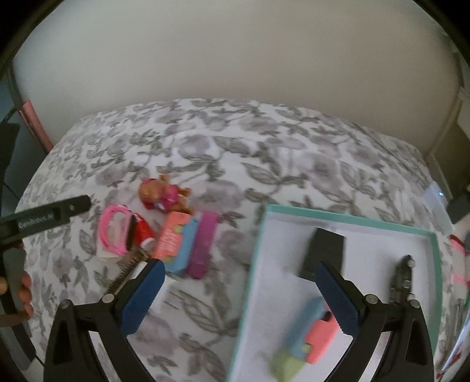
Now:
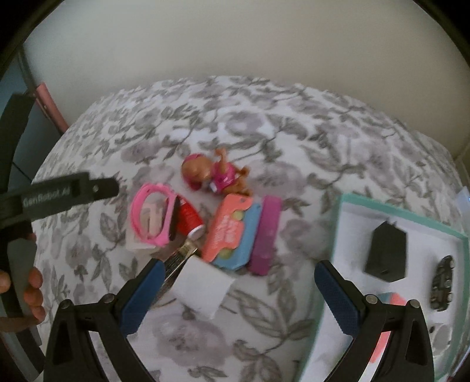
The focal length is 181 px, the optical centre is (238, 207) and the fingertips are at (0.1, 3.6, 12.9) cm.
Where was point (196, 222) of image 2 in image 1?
[148, 235]
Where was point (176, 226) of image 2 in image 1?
[132, 239]
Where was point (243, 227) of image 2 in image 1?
[182, 239]
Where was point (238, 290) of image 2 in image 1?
[181, 291]
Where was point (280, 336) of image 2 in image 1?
[217, 331]
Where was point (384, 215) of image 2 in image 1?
[321, 221]
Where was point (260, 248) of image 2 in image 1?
[197, 255]
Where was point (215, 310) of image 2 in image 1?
[160, 307]
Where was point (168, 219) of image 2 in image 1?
[125, 234]
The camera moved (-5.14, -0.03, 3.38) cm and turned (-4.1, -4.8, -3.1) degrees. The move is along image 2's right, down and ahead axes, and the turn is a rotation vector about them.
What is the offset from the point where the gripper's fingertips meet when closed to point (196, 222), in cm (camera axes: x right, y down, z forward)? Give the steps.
Match in image 1: (148, 235)
Lens distortion: too large to triangulate
Estimated depth ≈ 17.0 cm
Right of the camera = (x - centre x) · depth / focal length = (196 - 238) · 17.0 / 181 = -3.9 cm
Down from the camera = (y - centre y) · depth / focal length = (222 - 207) · 17.0 / 181 = 1.4 cm
Offset = (right, down, depth) - fingertips = (-3.9, 1.4, 17.0) - (0.1, 3.6, 12.9) = (-4.0, -2.2, 4.1) cm
Between the fingers? no
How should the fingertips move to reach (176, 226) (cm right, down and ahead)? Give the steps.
Match in image 1: (132, 239)
Lens distortion: too large to triangulate
Estimated depth ≈ 16.0 cm
Right of the camera ≈ -5.7 cm
Down from the camera ≈ 1.8 cm
Offset = (right, down, depth) - fingertips = (-5.7, 1.8, 16.0) - (0.1, 3.6, 12.9) = (-5.8, -1.8, 3.1) cm
Between the fingers? no
